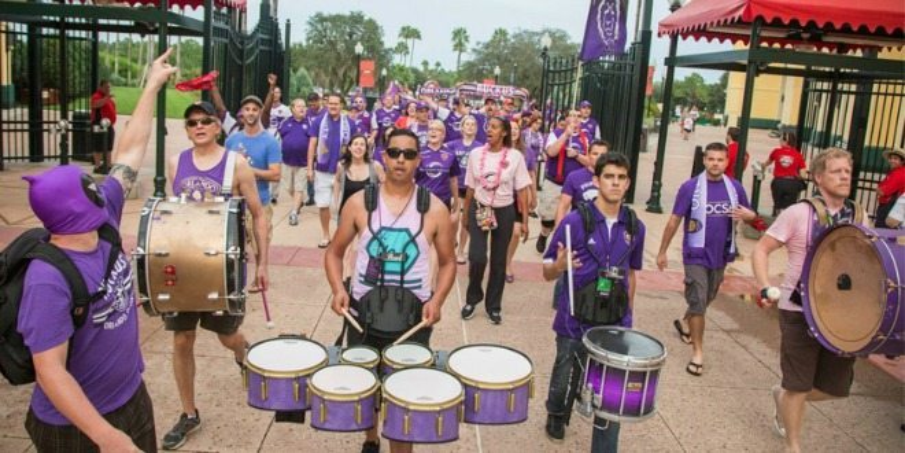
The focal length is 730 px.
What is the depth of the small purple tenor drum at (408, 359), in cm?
339.5
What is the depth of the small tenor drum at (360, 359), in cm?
338.7
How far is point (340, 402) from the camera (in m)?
3.01
